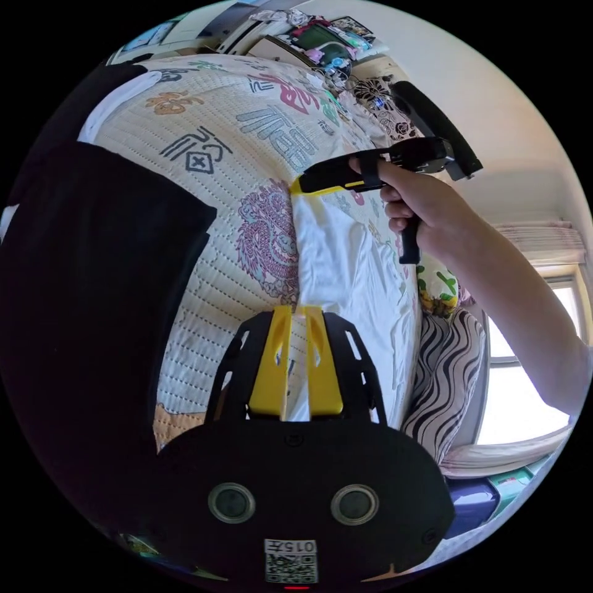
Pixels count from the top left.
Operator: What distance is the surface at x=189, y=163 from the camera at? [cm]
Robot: About 10.0 centimeters from the camera.
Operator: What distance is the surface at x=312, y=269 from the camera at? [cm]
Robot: About 19.5 centimeters from the camera.
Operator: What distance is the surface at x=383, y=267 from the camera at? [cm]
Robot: About 37.3 centimeters from the camera.
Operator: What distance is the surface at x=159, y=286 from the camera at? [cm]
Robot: About 7.7 centimeters from the camera.
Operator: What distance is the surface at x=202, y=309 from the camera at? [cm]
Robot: About 11.9 centimeters from the camera.
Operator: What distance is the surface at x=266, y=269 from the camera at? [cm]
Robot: About 15.5 centimeters from the camera.
